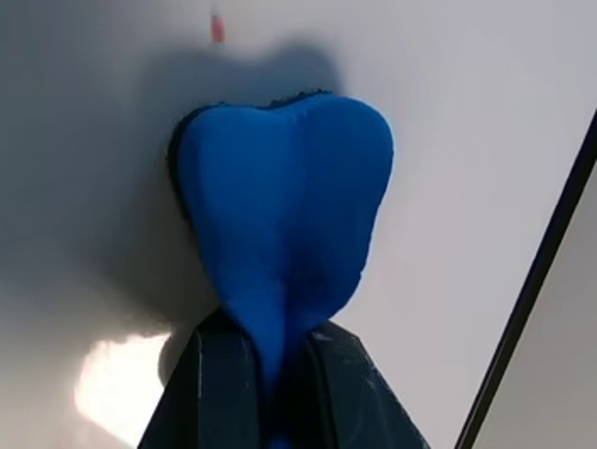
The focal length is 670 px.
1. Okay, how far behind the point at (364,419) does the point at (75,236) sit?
roughly 2.5 centimetres
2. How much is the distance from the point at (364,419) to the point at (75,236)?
roughly 6.1 centimetres
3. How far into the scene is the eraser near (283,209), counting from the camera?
roughly 11.1 centimetres
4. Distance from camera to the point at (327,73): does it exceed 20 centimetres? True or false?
false
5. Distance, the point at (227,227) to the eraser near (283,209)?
roughly 1.0 centimetres
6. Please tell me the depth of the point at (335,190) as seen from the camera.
roughly 11.3 centimetres
